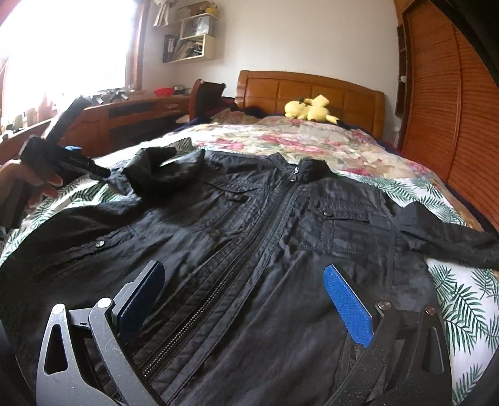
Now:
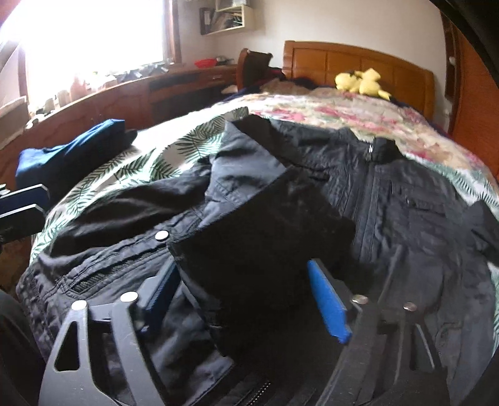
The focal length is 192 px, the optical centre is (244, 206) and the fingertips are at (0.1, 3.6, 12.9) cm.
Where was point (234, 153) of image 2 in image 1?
[162, 182]
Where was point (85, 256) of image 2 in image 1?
[43, 258]
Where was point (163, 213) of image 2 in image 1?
[104, 229]
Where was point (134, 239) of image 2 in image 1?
[81, 246]
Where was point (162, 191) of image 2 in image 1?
[104, 212]
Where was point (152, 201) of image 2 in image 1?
[96, 219]
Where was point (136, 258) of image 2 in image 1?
[80, 258]
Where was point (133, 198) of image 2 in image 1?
[81, 216]
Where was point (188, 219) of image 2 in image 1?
[121, 234]
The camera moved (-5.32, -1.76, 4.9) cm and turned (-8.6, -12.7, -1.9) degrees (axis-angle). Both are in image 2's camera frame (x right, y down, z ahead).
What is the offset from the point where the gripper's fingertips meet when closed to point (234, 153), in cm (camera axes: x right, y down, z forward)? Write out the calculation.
In image 1: (162, 182)
Lens distortion: too large to triangulate
Estimated depth: about 24.9 cm
Right of the camera: about -1.3 cm
Down from the camera: about -7.1 cm
Offset = (right, down, depth) - fingertips = (-1.3, -7.1, 24.9) - (0.1, 3.6, 12.9) = (-1.4, -10.7, 12.0) cm
Between the fingers? no
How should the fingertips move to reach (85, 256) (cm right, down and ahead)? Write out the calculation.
In image 1: (43, 258)
Lens distortion: too large to triangulate
Estimated depth: about 13.5 cm
Right of the camera: about -15.5 cm
Down from the camera: about 4.8 cm
Offset = (right, down, depth) - fingertips = (-15.5, 4.8, 13.5) - (0.1, 3.6, 12.9) = (-15.6, 1.2, 0.6) cm
Between the fingers? no
